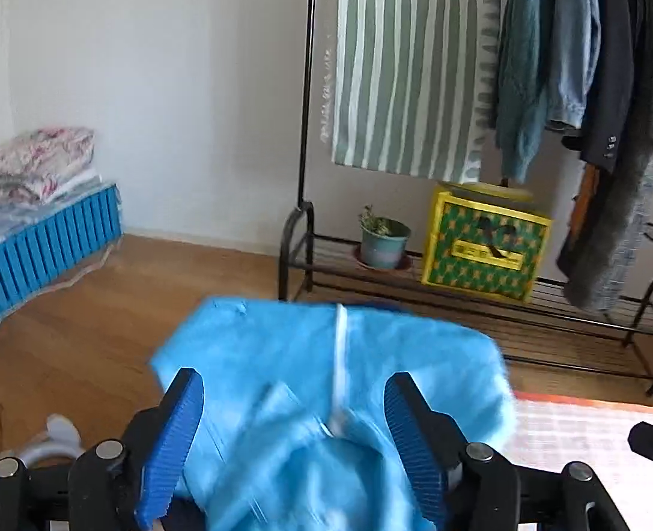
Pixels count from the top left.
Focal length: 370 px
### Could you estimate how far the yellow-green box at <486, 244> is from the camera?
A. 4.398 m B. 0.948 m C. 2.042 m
B

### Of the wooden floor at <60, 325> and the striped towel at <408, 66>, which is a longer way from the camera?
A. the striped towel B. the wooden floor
B

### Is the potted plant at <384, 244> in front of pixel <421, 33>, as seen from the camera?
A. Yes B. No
B

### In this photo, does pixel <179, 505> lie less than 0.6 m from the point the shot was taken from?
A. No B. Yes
B

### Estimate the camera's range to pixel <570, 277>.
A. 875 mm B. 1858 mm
A

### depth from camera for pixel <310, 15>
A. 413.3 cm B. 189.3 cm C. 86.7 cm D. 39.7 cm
C

